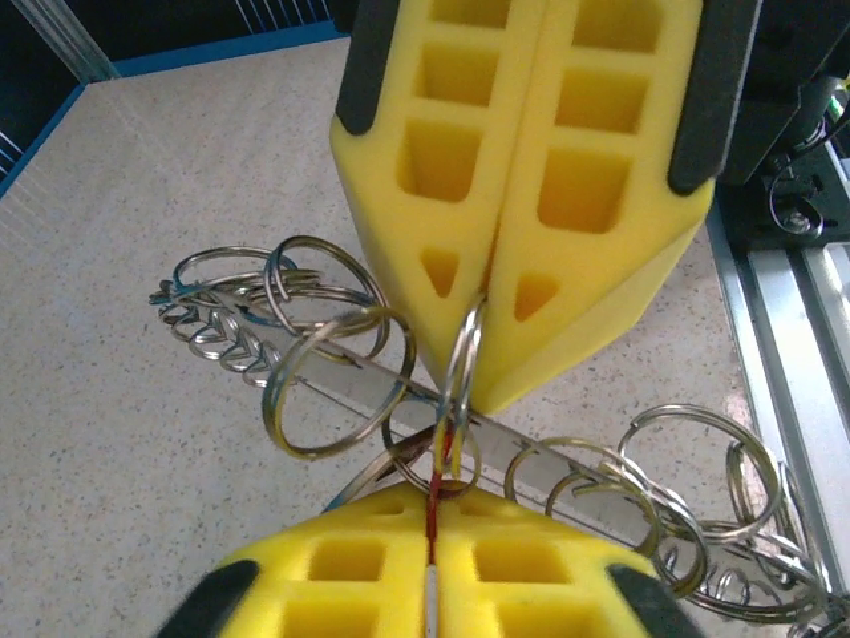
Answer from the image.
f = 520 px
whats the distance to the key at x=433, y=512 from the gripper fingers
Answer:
1.8 cm
